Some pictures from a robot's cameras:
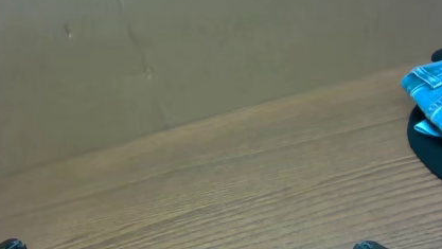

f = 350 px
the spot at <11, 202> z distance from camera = 22 in
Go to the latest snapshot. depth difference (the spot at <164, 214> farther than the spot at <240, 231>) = 2 in
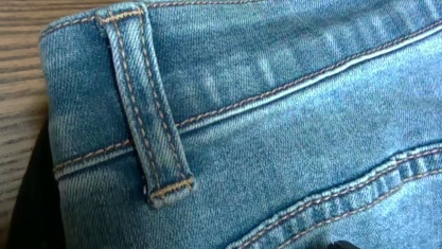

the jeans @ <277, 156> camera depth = 4 in
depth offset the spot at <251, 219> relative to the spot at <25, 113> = -1 in
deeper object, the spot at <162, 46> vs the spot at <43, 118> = the spot at <43, 118>
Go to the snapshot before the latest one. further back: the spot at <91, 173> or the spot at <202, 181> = the spot at <91, 173>
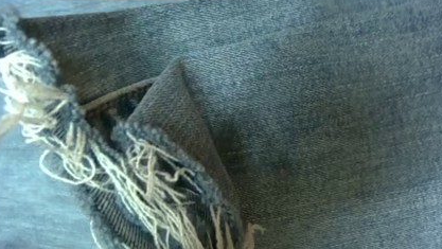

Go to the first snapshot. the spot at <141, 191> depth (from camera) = 19 in
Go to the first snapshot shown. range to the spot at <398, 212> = 13 in
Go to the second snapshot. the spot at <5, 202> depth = 4 in
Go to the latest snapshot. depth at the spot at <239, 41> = 8 in
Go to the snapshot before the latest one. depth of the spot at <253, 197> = 4 in
